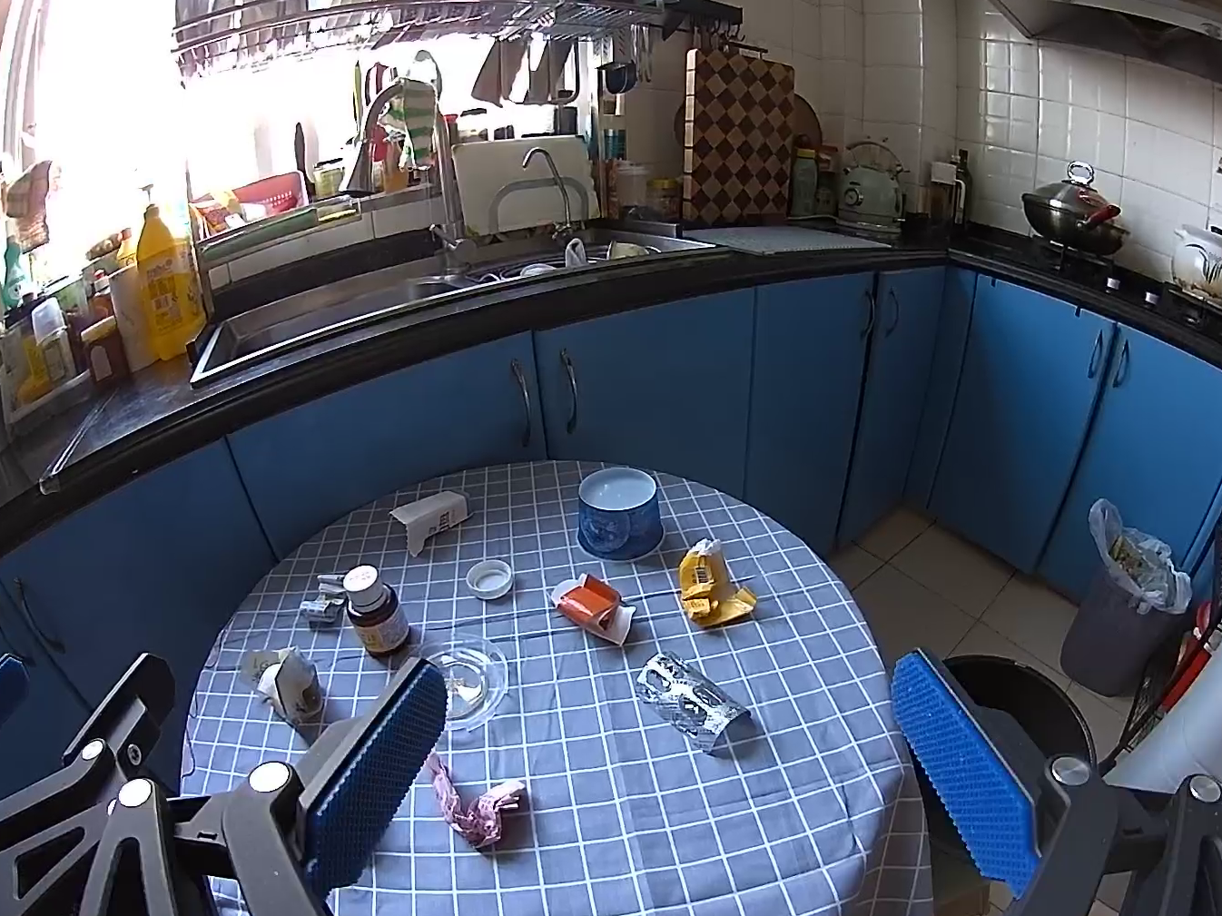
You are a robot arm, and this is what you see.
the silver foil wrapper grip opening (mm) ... 39
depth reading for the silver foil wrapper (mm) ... 347
